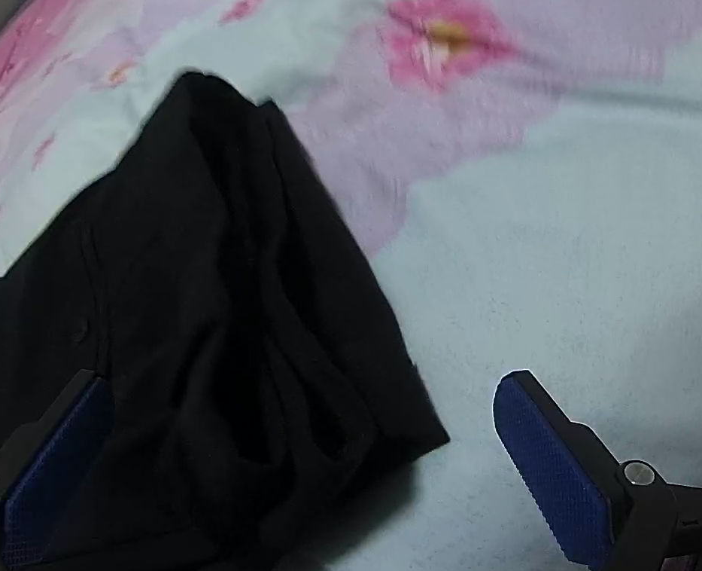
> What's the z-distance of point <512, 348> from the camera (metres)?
Approx. 0.132 metres
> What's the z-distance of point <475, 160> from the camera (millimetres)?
Approx. 176 millimetres
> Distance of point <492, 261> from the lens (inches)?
Approx. 6.0 inches
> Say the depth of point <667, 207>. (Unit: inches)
Approx. 4.9 inches
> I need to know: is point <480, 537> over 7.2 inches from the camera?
No
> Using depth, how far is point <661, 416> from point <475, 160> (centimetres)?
Approx. 11.9 centimetres
